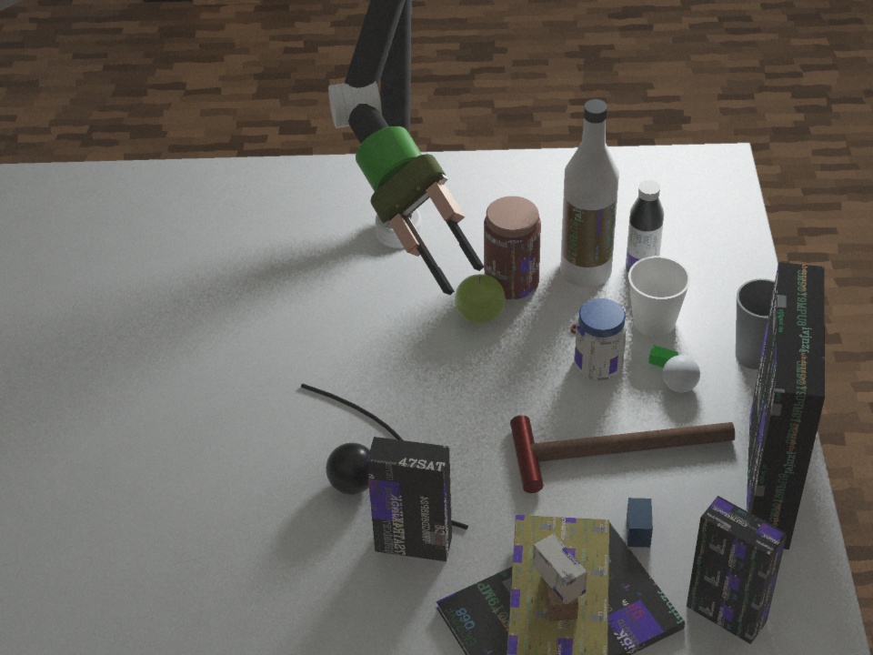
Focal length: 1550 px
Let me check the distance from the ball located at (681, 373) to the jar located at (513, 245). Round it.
1 ft

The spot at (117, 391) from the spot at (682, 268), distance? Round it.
3 ft

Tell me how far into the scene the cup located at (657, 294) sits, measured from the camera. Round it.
7 ft

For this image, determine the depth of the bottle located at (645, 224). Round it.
7 ft

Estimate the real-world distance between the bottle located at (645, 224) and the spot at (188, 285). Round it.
2 ft

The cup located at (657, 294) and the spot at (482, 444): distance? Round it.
1 ft

